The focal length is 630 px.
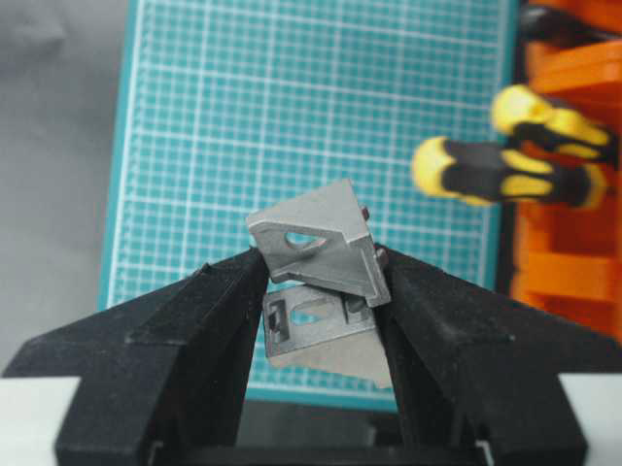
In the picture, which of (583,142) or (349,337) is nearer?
(349,337)

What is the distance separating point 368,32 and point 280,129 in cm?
9.9

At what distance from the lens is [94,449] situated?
0.205 ft

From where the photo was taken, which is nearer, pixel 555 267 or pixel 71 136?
pixel 555 267

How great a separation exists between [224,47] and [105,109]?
9.8cm

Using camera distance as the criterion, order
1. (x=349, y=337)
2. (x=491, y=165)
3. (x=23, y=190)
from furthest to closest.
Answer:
(x=23, y=190) > (x=491, y=165) > (x=349, y=337)

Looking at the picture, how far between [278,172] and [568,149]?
21.6 centimetres

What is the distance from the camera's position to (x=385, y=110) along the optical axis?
1.549ft

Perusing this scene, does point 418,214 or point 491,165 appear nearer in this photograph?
point 491,165

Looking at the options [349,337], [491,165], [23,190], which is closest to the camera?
[349,337]

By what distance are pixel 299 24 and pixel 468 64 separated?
131mm

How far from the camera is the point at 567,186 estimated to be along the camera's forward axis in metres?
0.307

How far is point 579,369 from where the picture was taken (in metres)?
0.075

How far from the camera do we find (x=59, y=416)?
67 mm

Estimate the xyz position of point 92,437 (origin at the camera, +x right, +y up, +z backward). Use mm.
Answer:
(-22, -20, -64)

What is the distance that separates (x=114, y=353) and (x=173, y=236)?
15.23 inches

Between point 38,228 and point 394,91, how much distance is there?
28.0 centimetres

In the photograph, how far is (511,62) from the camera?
48.2 cm

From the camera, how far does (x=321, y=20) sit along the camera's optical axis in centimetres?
46.6

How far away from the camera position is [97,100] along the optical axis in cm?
45.6

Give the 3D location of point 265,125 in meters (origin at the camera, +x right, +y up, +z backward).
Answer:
(-0.030, 0.086, -0.463)

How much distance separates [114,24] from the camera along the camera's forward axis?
45.5 centimetres

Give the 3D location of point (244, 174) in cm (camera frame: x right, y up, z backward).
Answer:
(-4.6, 5.0, -46.2)
